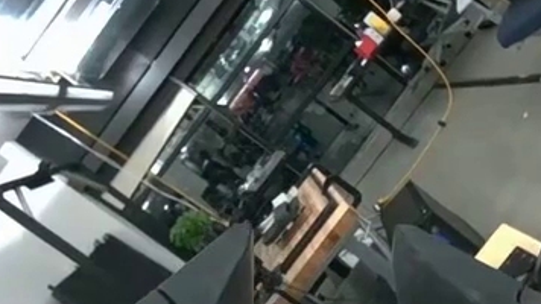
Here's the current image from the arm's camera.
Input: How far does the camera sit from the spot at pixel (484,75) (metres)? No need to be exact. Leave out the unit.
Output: 3.8
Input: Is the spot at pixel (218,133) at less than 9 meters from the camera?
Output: yes
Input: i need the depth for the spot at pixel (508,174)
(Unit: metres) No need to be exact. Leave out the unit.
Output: 2.6
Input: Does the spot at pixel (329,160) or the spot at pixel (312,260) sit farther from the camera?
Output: spot at pixel (329,160)
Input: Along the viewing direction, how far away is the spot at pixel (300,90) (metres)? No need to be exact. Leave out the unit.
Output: 4.8
